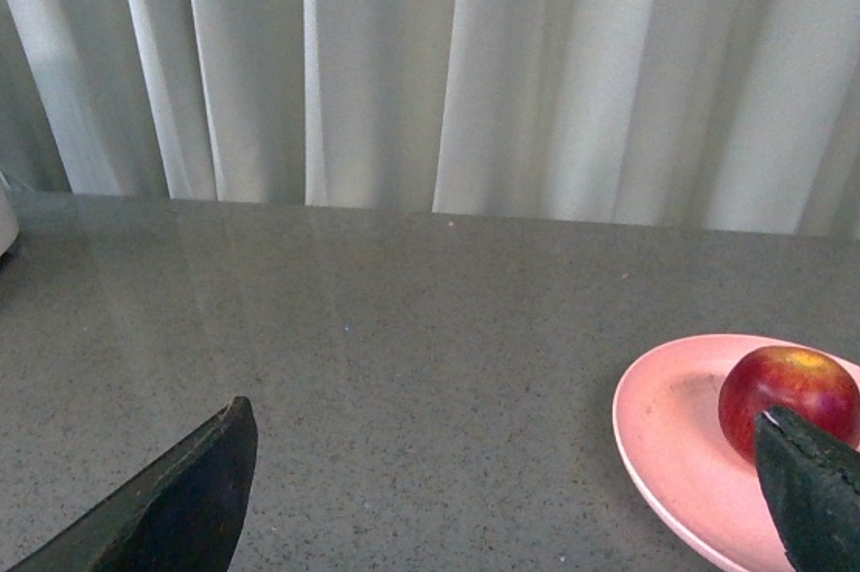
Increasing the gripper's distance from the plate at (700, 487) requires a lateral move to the left.
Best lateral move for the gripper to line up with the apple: right.
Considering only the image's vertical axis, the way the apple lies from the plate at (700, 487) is up.
